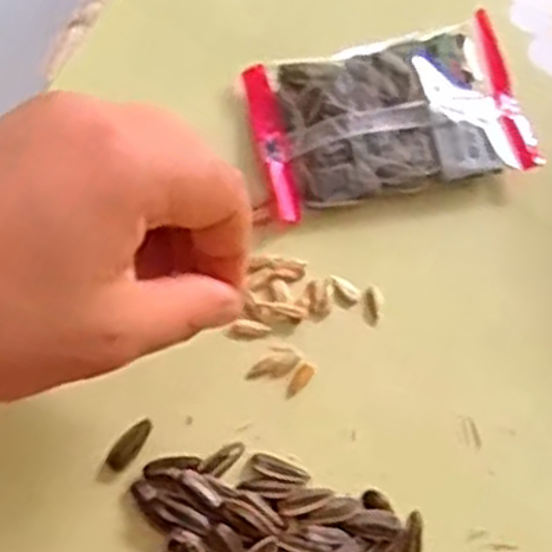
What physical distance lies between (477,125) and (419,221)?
43mm

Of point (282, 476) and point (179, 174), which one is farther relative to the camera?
point (282, 476)

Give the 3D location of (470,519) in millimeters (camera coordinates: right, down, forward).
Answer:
(69, 86, 338)

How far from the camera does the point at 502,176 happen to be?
1.277ft

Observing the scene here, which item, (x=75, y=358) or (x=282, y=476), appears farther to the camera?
(x=282, y=476)

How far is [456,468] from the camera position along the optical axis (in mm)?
345

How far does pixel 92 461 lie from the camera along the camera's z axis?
335mm

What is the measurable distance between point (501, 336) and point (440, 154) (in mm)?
74

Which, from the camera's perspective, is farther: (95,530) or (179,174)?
(95,530)

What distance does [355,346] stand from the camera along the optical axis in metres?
0.36

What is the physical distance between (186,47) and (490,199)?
0.14 meters

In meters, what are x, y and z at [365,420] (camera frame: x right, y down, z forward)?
(0.033, 0.053, 0.350)

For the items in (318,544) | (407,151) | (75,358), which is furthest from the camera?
(407,151)

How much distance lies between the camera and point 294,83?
0.39 metres

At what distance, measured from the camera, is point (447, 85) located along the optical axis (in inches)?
15.32

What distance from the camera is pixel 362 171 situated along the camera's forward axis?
37.6cm

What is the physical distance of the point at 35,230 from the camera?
0.24 m

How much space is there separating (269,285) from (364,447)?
0.231ft

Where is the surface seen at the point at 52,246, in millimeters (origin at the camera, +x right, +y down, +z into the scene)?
(-56, -7, 238)

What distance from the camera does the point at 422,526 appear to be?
0.34 m

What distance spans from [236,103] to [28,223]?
6.77 inches

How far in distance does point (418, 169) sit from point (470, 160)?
0.070ft

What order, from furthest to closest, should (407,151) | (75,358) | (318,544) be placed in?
1. (407,151)
2. (318,544)
3. (75,358)
